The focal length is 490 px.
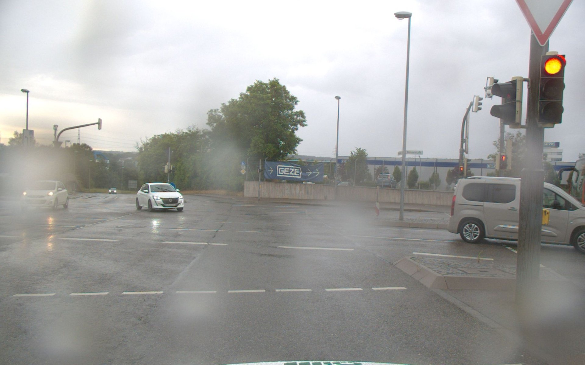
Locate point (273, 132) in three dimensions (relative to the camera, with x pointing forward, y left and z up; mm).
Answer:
(47817, 2329, 4399)

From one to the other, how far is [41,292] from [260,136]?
41.8m

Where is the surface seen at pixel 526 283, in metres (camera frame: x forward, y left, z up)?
(6.36, -2.96, -1.28)

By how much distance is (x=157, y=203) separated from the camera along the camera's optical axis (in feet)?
83.5

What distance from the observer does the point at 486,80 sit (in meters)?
6.54

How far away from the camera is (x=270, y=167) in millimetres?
44880

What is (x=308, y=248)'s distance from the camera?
37.2 ft

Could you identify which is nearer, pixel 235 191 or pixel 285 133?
pixel 285 133

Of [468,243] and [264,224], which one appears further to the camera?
[264,224]

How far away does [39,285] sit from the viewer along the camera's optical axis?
7.14 meters

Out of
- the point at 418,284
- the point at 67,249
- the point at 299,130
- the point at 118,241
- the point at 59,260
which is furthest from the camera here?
the point at 299,130

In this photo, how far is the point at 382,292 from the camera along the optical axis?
6814mm

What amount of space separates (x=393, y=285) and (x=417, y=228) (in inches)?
411

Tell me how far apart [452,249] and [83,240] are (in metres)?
9.40

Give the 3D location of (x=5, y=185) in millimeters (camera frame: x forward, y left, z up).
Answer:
(56372, 33378, -686)

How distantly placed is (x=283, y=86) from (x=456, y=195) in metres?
37.8

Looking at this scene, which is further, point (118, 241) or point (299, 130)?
point (299, 130)

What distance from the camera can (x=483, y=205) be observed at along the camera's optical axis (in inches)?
535

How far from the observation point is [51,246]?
11531 mm

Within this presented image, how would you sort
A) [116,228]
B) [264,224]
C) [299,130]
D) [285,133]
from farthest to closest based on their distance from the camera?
[299,130] > [285,133] > [264,224] > [116,228]

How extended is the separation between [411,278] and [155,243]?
6.79 m

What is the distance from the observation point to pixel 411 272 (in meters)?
8.30

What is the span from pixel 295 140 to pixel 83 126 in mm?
19186
